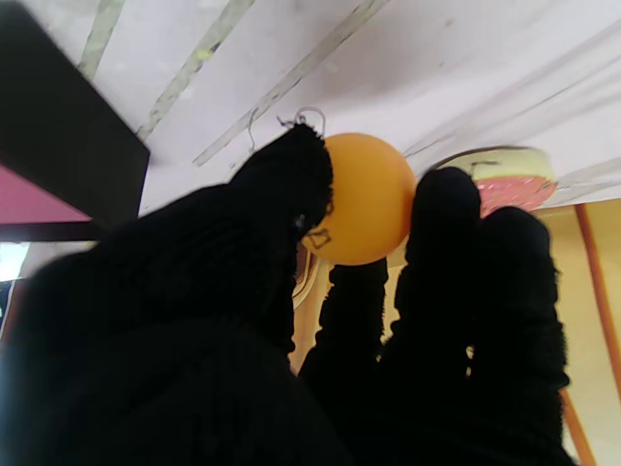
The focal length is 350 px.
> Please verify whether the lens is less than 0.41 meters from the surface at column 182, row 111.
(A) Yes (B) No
(A) Yes
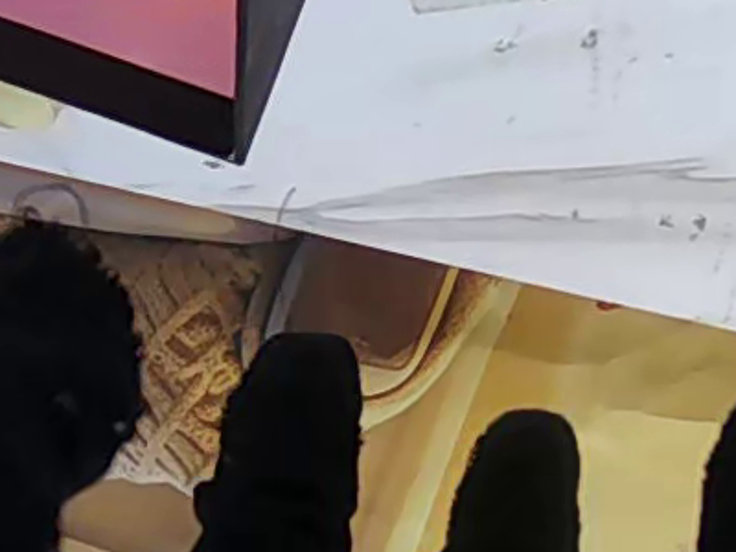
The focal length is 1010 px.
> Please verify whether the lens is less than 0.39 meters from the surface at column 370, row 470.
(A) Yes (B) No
(B) No
